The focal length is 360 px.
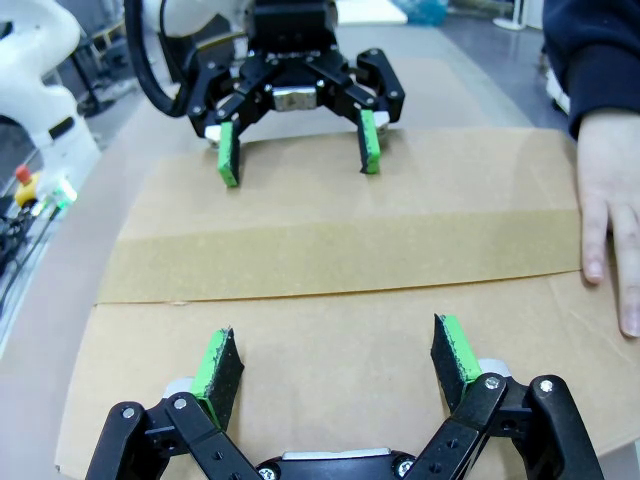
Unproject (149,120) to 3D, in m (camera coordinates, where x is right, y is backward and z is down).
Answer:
(-0.297, -0.562, -0.221)

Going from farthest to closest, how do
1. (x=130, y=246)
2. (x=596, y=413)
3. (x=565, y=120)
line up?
(x=565, y=120) → (x=130, y=246) → (x=596, y=413)

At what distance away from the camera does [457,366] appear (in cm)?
10.6

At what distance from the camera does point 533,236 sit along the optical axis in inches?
7.37

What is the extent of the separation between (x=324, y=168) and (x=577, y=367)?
188 millimetres

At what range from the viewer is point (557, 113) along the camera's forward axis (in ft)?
6.68

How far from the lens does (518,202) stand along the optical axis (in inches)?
7.81

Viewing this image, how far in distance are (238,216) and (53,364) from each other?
24.7 cm

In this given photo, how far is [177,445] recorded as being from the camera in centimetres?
8.9

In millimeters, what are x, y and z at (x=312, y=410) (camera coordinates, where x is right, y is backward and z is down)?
(-3, -129, 62)

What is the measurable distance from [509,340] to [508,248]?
0.06 meters

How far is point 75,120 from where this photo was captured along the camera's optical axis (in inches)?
20.87

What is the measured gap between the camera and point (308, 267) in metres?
0.18

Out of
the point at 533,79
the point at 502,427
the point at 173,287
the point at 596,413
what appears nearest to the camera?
the point at 502,427

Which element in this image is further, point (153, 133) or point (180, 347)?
point (153, 133)

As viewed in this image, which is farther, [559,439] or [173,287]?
[173,287]

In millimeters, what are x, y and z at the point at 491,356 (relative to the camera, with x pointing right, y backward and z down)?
(71, -136, 45)

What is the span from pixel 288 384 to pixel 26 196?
843 mm

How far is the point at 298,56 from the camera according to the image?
24.8 cm

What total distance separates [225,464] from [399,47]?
1051mm

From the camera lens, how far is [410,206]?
20.9 centimetres

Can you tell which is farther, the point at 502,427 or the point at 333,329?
the point at 333,329

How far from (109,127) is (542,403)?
317.9 centimetres
